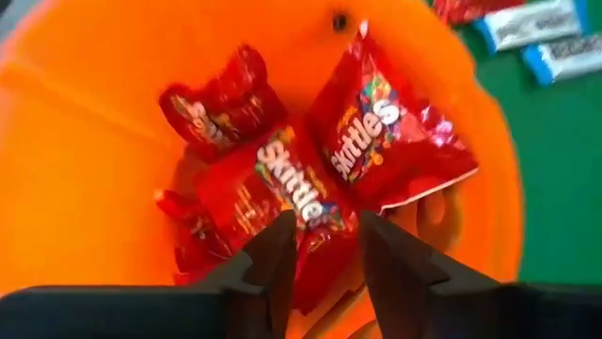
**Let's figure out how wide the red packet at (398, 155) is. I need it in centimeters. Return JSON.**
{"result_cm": 6.8}

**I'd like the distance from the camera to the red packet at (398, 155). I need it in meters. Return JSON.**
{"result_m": 0.129}

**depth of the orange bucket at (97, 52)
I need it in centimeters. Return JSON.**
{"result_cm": 12.0}

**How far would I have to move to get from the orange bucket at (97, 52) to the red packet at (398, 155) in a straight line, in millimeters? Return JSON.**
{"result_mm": 129}

